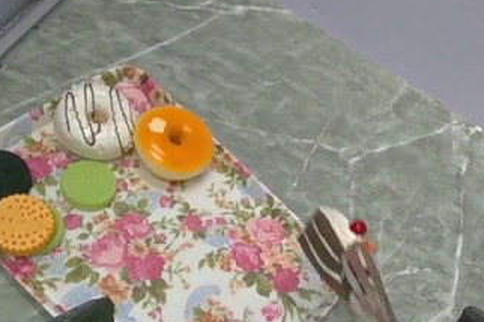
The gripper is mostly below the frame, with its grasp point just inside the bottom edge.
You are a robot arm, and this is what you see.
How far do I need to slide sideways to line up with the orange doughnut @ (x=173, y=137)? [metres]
0.116 to the left
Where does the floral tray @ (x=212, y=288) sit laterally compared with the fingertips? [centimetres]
7.5 to the left
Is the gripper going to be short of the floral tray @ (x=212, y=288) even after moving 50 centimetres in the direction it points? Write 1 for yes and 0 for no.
0
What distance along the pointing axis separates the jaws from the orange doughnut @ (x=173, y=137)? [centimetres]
32.3
